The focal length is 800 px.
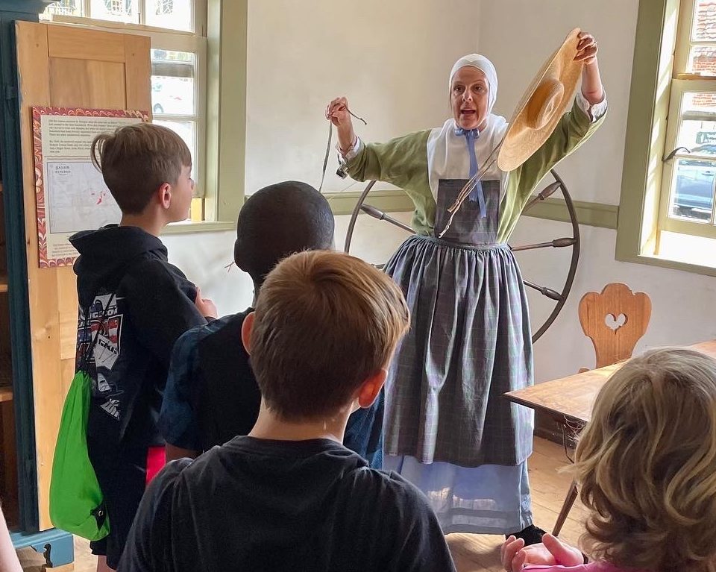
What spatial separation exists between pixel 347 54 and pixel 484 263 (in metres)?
1.36

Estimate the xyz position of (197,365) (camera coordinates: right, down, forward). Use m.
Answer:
(-0.24, 0.12, 1.19)

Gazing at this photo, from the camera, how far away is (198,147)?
3.08m

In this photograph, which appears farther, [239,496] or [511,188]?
[511,188]

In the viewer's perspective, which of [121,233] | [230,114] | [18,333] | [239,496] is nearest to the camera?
[239,496]

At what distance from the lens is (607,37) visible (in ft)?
10.5

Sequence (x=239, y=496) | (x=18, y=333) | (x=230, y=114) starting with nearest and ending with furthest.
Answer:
1. (x=239, y=496)
2. (x=18, y=333)
3. (x=230, y=114)

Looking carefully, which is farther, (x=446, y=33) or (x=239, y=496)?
(x=446, y=33)

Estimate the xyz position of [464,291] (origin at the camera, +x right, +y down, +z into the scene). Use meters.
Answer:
(0.31, 0.02, 2.36)

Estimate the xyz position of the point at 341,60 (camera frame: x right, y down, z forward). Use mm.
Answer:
(-69, -929, 3305)

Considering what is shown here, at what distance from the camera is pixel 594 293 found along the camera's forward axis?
254cm

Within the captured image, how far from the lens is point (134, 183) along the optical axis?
1.54 metres

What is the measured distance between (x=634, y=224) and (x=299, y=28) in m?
1.53

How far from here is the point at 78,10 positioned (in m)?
2.74

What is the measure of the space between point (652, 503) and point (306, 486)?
39cm

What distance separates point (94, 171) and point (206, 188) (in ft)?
2.94

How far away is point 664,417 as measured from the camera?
886mm

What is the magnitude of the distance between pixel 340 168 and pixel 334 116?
0.62ft

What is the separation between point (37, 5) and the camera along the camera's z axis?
6.88 feet

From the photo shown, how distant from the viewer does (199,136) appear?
10.1ft

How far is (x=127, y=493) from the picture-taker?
159 centimetres

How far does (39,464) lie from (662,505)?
1.90 m

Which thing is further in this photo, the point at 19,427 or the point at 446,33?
the point at 446,33
